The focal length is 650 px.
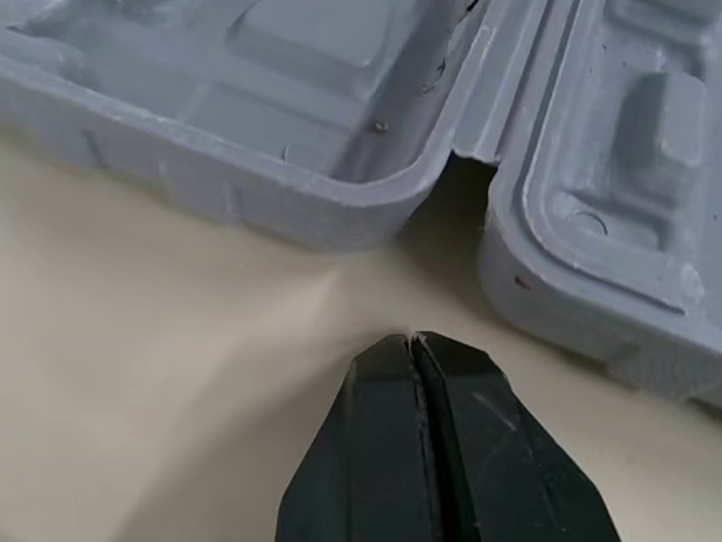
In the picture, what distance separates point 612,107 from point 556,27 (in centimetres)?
2.3

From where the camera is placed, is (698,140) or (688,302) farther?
(698,140)

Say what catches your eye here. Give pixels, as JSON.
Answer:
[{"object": "hinge notch", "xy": [467, 168]}]

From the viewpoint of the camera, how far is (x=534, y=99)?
104 millimetres

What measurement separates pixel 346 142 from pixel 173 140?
3.8 cm

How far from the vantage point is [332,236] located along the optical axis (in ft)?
0.320

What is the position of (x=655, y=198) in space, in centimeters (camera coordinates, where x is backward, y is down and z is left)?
(-11.4, -1.3, -5.1)

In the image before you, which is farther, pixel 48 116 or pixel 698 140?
pixel 698 140

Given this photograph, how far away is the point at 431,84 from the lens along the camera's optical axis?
0.126m

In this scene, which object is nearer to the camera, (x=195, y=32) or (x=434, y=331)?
(x=434, y=331)

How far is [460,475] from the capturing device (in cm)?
6.4

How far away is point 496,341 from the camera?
0.107 m

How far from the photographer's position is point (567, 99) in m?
0.104

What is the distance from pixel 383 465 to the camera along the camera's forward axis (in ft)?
0.212

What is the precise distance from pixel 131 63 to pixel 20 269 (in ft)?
0.154

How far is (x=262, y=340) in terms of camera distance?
0.337 feet

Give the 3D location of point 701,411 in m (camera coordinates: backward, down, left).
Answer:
(-0.106, 0.023, -0.056)

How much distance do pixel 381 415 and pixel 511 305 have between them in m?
0.033
